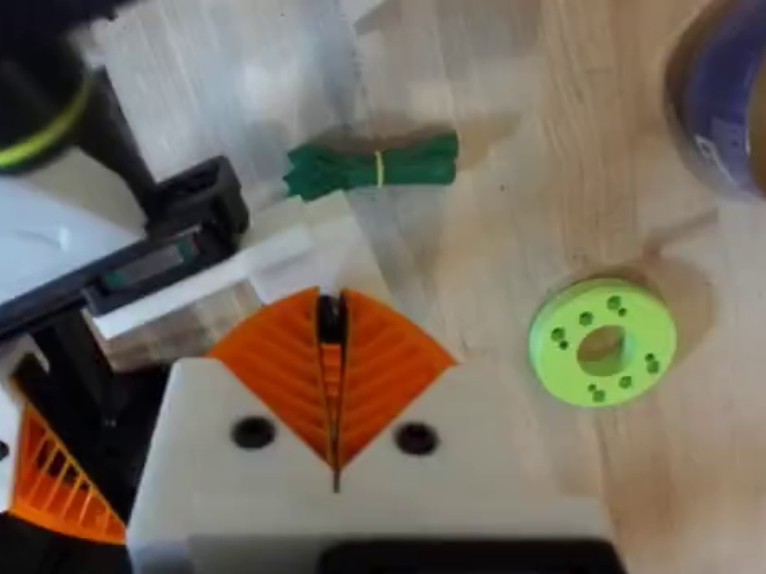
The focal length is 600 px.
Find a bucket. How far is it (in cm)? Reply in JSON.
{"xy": [752, 98], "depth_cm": 25.5}
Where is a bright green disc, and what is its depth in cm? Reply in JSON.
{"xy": [604, 342], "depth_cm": 39.7}
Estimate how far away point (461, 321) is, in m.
0.394
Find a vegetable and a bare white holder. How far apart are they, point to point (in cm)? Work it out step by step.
Vegetable: pixel (370, 167), depth ~ 33.0 cm
Bare white holder: pixel (283, 257), depth ~ 17.8 cm
Offset across the image ~ 6.9 cm
Depth offset = 33.0 - 17.8 = 15.2 cm
Total distance = sqrt(offset across the image**2 + depth offset**2) = sqrt(6.9**2 + 15.2**2) = 16.7 cm
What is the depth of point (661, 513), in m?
0.455
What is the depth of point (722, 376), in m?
0.407
